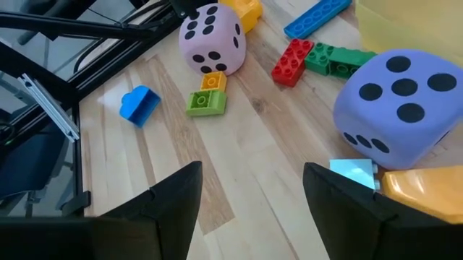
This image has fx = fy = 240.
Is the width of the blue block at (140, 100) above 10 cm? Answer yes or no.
no

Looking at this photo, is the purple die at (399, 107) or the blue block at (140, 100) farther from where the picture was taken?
the blue block

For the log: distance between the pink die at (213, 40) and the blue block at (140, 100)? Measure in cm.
approximately 16.5 cm

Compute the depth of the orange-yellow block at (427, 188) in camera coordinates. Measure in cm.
approximately 19.0 cm

